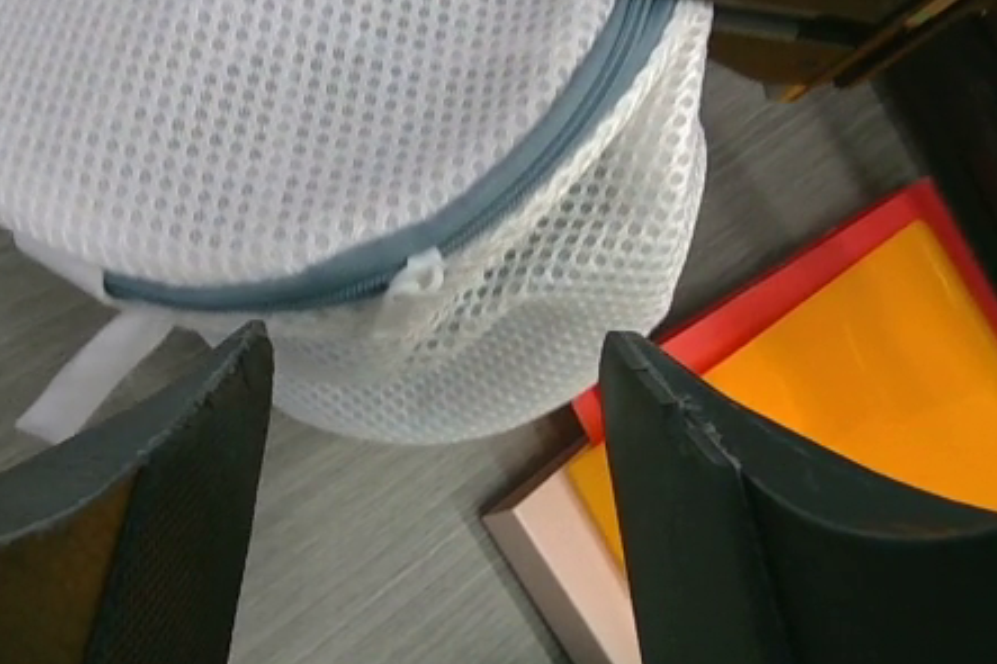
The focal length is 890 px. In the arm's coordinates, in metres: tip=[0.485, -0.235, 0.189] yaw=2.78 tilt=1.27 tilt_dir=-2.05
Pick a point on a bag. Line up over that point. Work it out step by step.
Bag: at (304, 73)
Spot straight below the gripper: (332, 418)
Offset right in the picture ~ -0.023 m
Offset up in the picture ~ 0.056 m
Picture right, in the arm's axes = (cos(yaw), sin(yaw)) = (cos(2.78), sin(2.78)) = (-0.935, 0.354)
Picture up, in the arm's axes = (-sin(yaw), cos(yaw)) = (-0.354, -0.935)
Move = offset right * picture right + offset up * picture up = -0.023 * (-0.935, 0.354) + 0.056 * (-0.354, -0.935) = (0.002, -0.061) m
New position = tip + move = (0.485, -0.235) + (0.002, -0.061) = (0.487, -0.296) m
Distance to move = sqrt(0.002**2 + (-0.061)**2) = 0.061 m
Lined up already (within 0.02 m)? 0.061 >= 0.02, so no
